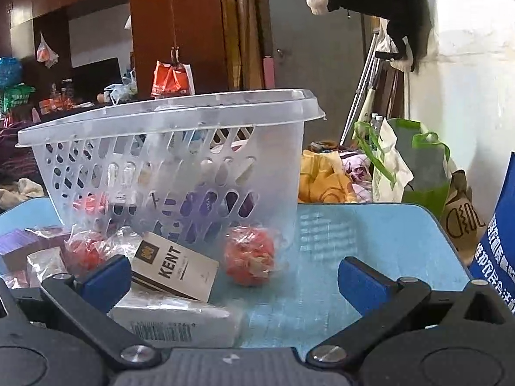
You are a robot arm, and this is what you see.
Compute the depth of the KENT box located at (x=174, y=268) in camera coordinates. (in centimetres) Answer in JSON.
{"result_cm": 21.4}
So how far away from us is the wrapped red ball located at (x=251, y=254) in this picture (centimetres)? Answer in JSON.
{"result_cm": 22.7}
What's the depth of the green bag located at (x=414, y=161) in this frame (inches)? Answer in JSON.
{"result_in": 26.2}
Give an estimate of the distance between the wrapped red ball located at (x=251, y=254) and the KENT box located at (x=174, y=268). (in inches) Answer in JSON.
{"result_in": 2.1}
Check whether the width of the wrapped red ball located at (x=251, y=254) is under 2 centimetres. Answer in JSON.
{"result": false}
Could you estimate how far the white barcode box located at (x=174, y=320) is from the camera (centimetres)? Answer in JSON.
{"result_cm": 16.9}
